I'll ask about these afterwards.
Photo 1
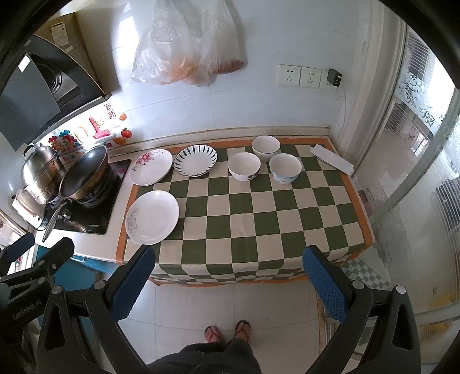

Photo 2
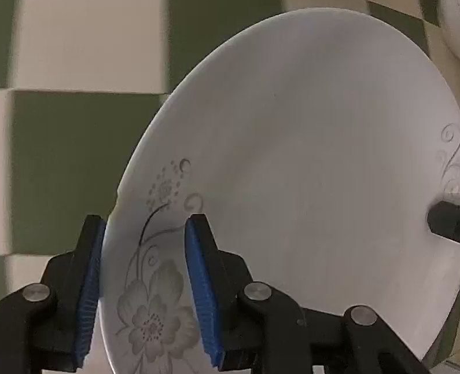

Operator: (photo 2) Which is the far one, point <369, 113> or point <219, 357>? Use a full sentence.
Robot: When point <369, 113> and point <219, 357> are compared by camera distance, the farther is point <369, 113>.
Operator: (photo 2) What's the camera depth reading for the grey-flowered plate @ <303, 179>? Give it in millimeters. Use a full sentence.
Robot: From where the picture was taken, the grey-flowered plate @ <303, 179> is about 161 millimetres away.
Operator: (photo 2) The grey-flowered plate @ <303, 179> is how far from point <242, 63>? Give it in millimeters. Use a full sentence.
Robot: From point <242, 63> to the grey-flowered plate @ <303, 179> it is 67 millimetres.
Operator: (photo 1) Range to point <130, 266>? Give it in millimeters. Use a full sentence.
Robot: Point <130, 266> has a depth from the camera of 80 millimetres.
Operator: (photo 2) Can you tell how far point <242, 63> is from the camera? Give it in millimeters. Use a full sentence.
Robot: By my estimate, point <242, 63> is 113 millimetres from the camera.
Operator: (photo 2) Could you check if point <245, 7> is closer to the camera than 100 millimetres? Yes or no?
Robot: no
